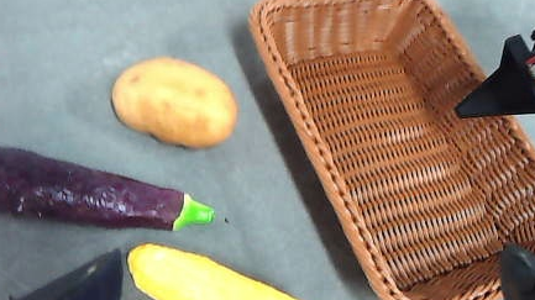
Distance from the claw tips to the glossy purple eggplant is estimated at 28.3 cm.
